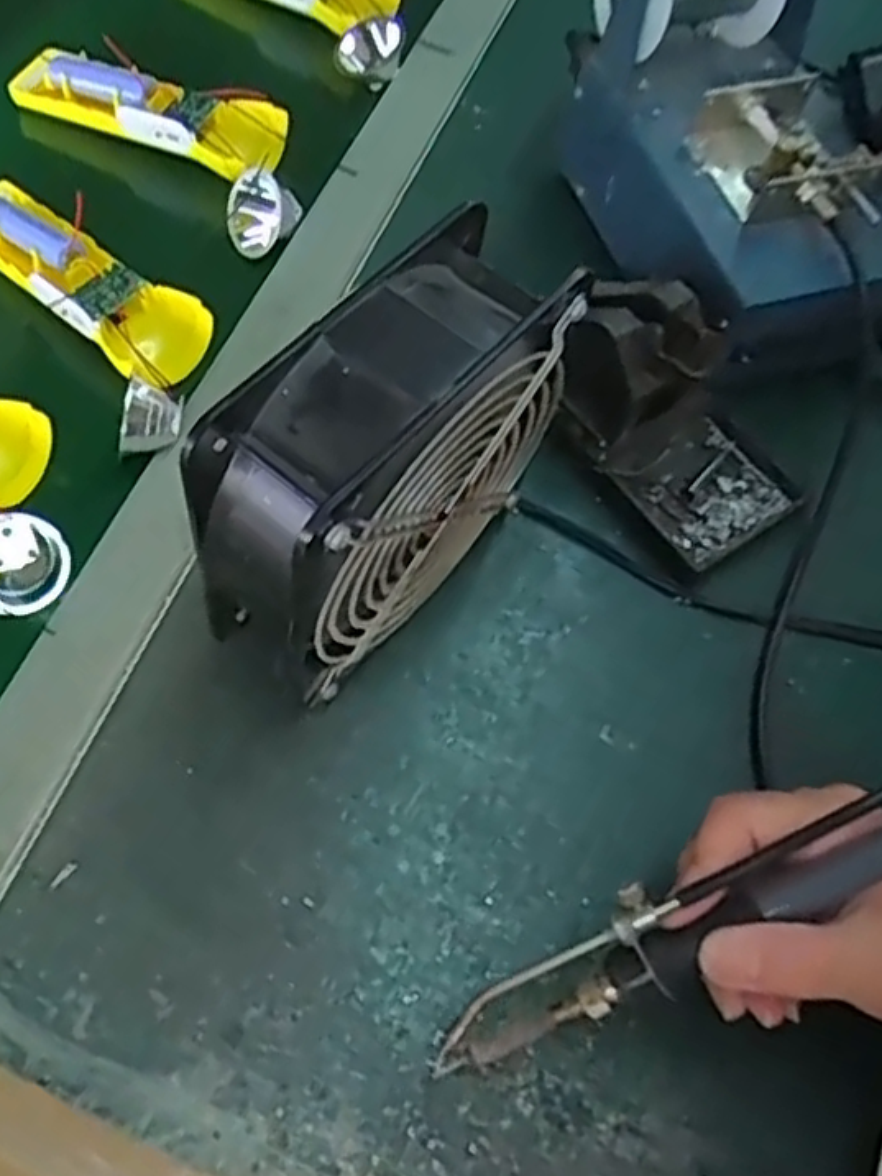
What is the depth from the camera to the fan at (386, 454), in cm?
36.9
